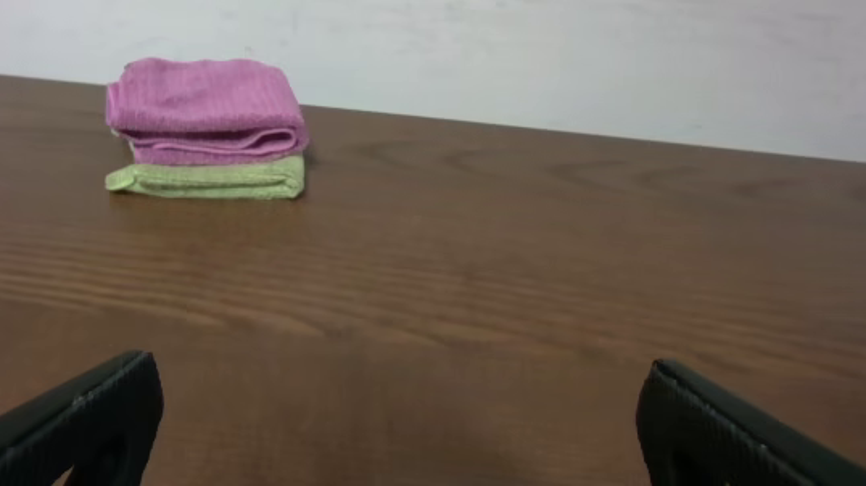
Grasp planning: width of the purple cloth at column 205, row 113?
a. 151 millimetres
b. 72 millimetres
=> a. 151 millimetres
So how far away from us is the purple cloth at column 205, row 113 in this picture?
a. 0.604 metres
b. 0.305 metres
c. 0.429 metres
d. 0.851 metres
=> c. 0.429 metres
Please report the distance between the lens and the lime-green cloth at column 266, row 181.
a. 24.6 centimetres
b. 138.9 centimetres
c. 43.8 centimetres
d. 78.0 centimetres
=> c. 43.8 centimetres
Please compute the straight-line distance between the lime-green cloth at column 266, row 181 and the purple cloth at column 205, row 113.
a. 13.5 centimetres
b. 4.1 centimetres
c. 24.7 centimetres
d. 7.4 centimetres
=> d. 7.4 centimetres
